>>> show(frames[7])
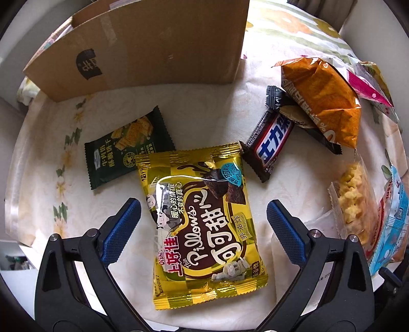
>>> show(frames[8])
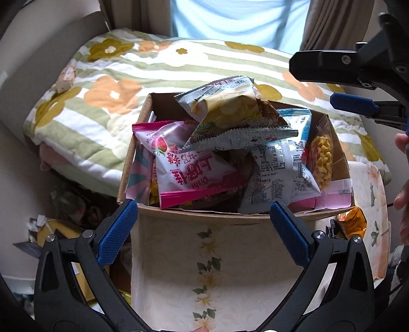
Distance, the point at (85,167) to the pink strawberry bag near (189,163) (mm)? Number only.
438

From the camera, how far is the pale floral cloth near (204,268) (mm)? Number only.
198

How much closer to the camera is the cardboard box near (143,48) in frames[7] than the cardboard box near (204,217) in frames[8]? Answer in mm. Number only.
38

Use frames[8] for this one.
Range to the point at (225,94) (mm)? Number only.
148

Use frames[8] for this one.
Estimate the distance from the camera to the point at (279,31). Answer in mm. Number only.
919

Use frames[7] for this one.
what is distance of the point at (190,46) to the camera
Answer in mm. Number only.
112

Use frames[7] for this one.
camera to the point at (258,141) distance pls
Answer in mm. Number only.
120

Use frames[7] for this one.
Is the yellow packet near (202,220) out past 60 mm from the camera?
yep

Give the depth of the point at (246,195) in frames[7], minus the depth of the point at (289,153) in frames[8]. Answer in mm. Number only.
-45

